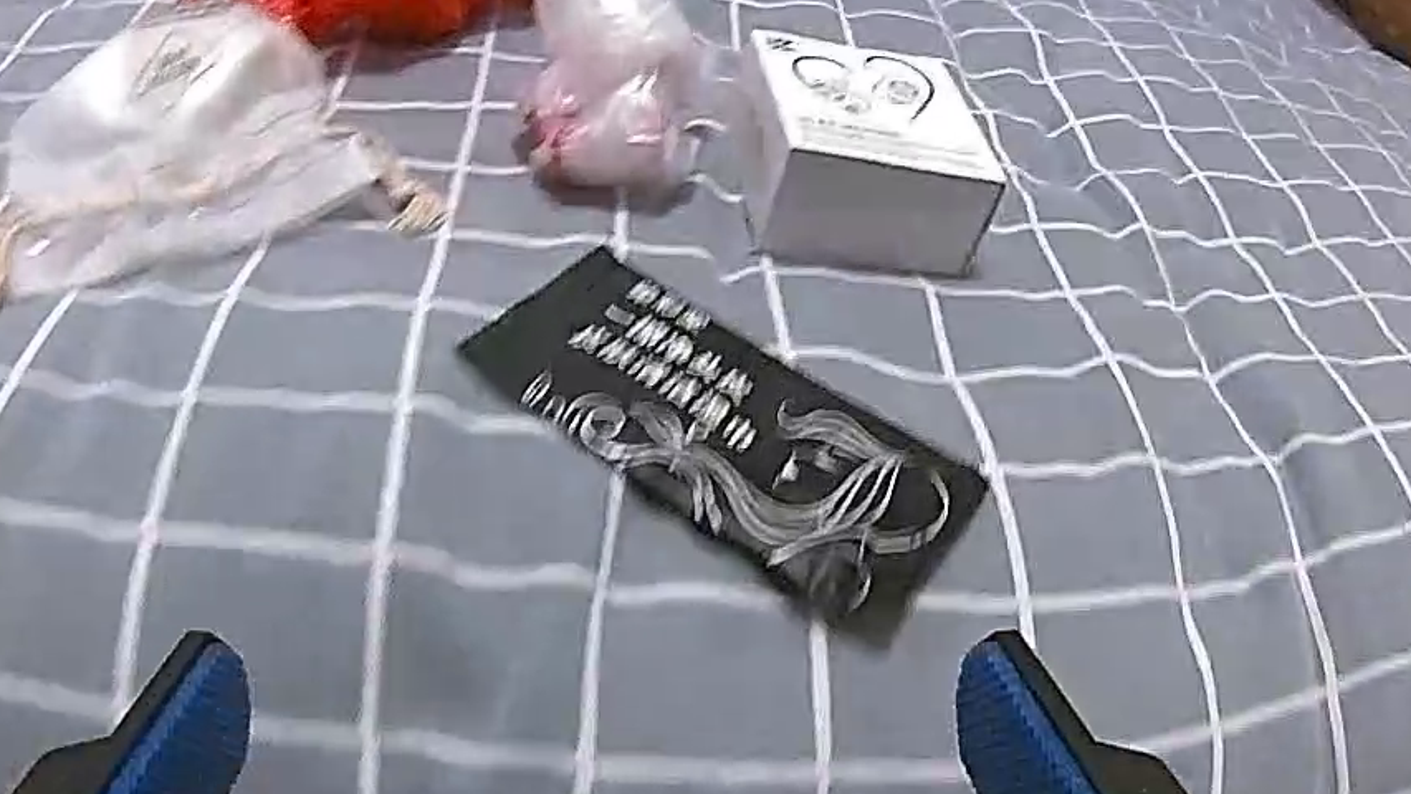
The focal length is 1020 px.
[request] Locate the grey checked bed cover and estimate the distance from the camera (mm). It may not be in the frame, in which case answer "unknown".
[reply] (288,564), 193 mm
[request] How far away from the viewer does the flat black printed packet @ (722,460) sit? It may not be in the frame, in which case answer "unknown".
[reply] about 227 mm
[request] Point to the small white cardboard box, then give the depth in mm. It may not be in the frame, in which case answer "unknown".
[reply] (867,144), 280 mm
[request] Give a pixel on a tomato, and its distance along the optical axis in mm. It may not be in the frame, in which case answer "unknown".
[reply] unknown
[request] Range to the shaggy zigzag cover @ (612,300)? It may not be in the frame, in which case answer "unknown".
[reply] unknown
